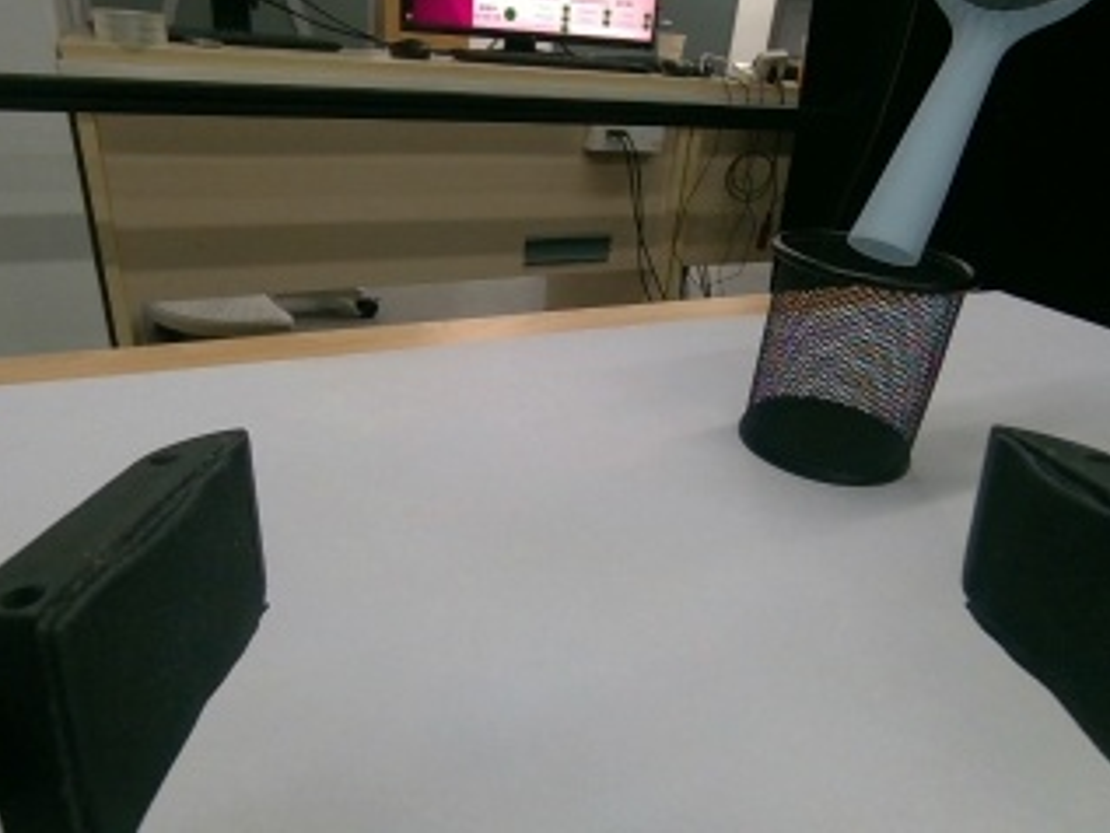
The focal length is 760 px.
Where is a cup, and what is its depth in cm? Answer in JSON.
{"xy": [859, 320], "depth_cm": 32.0}
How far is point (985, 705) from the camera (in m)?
0.231
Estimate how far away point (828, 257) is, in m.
0.367
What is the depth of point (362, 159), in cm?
139.4
